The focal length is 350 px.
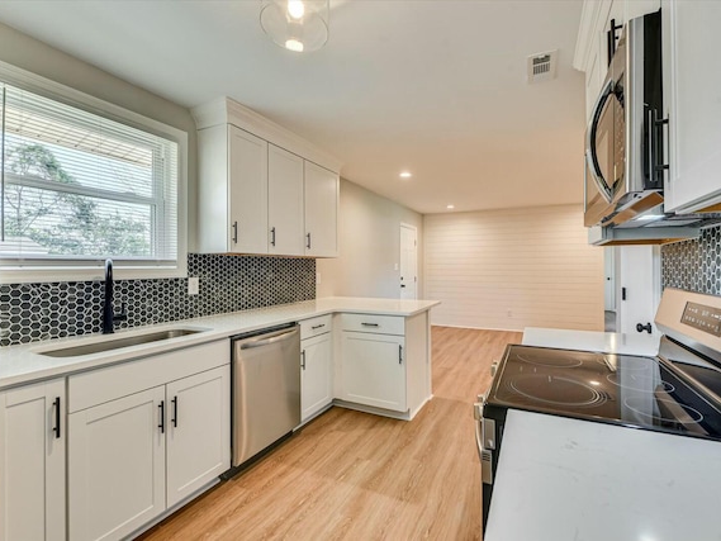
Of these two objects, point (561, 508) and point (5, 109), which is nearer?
point (561, 508)

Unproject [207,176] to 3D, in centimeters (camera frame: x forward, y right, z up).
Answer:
(252, -108, 67)

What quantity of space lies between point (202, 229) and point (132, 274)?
1.80 feet

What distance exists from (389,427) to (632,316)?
6.02 feet

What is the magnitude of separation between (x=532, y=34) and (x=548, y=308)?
5.51m

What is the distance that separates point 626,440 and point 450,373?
3.44 metres

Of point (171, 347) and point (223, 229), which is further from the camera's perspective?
point (223, 229)

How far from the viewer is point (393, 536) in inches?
63.7

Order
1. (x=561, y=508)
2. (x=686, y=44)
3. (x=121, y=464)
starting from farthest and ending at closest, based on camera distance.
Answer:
(x=121, y=464) > (x=686, y=44) > (x=561, y=508)

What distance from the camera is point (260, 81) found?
2133 mm

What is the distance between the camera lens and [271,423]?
90.2 inches

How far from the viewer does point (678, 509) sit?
488 mm

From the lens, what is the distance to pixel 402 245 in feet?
20.5

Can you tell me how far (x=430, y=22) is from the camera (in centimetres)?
158

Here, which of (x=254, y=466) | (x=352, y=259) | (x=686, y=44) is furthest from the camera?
(x=352, y=259)

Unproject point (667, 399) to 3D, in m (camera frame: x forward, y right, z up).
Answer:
(0.94, 0.87, -0.37)

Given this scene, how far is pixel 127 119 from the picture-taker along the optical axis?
216 centimetres

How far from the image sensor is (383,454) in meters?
2.33

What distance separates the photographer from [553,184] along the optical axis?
4495 mm

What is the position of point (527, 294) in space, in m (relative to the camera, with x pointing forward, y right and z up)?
(6.31, 3.13, -0.45)

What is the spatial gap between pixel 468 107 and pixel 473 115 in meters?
0.16

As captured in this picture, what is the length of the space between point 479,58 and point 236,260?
2.21m
